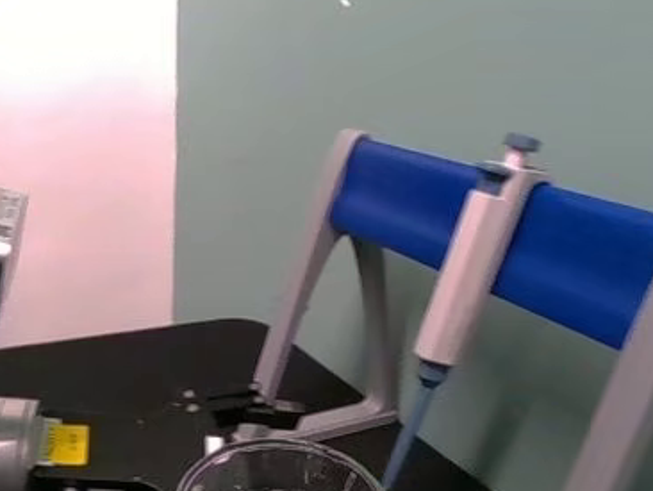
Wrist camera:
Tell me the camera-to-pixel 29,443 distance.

32 centimeters

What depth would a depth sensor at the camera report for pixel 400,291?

66 centimeters

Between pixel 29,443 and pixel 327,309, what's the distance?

47 centimeters

